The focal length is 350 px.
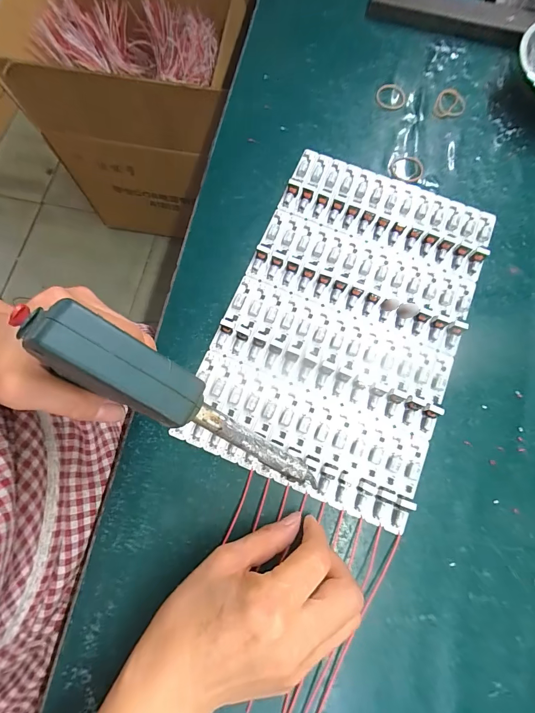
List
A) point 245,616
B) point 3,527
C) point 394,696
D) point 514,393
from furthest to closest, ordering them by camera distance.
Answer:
point 514,393
point 394,696
point 3,527
point 245,616

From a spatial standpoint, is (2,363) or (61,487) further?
(61,487)

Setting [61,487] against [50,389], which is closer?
[50,389]

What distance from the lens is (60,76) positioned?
0.644 m

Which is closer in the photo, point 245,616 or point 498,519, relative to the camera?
point 245,616

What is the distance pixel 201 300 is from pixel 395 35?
1.283 ft

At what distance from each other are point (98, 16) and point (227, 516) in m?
1.072

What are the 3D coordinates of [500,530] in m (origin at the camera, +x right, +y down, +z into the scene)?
(0.177, 0.132, 0.265)

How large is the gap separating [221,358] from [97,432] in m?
0.142

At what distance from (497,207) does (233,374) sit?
11.76 inches

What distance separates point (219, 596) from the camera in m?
0.193

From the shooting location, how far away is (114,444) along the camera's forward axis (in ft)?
1.064

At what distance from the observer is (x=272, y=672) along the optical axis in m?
0.179

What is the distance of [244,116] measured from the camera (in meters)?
0.362

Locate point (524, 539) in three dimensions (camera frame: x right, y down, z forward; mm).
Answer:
(194, 138, 264)

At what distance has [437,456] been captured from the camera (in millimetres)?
278

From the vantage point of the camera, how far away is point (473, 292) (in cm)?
31.2

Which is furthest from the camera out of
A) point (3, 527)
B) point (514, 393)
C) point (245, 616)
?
point (514, 393)

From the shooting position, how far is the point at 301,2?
43.7cm

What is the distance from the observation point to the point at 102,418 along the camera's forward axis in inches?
8.54

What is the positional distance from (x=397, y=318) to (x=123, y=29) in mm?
1004

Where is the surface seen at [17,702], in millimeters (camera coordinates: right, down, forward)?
(-207, 285, 288)

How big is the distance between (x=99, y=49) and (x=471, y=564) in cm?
118.2
